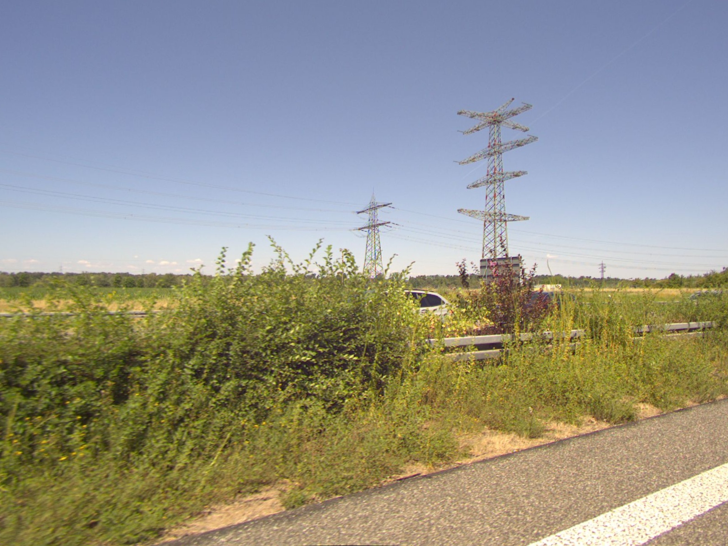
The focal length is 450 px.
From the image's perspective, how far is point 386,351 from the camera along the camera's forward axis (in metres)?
4.94

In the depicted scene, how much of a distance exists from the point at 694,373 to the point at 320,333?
5267 mm

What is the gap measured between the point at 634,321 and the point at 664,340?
28.5 inches

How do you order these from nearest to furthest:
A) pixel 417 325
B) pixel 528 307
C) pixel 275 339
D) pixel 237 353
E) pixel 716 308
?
pixel 237 353 → pixel 275 339 → pixel 417 325 → pixel 528 307 → pixel 716 308

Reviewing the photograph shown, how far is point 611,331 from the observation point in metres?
7.07

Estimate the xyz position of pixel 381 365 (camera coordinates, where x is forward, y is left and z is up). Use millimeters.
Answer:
(4856, -183, -964)

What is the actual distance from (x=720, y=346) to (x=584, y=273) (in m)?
3.18

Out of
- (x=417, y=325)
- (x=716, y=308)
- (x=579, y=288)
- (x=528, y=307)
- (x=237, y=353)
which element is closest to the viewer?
(x=237, y=353)

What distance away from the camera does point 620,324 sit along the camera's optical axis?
703 centimetres

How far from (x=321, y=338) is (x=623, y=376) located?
4.18 meters

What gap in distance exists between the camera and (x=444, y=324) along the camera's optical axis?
584cm

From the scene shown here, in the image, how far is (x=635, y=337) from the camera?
7.10 metres

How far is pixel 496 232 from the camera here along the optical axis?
262 inches

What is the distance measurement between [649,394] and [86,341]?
6252mm

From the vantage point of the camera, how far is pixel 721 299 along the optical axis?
949cm

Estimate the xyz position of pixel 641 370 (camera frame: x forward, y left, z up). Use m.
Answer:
(6.02, -3.67, -1.24)

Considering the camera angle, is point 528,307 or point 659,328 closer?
point 528,307

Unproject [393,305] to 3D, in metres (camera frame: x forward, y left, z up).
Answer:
(5.51, -0.36, -0.38)

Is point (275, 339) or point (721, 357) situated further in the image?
point (721, 357)

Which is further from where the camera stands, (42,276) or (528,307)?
(528,307)

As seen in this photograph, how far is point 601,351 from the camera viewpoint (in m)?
6.70

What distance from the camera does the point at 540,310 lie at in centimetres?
652

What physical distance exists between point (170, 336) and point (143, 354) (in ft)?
1.11
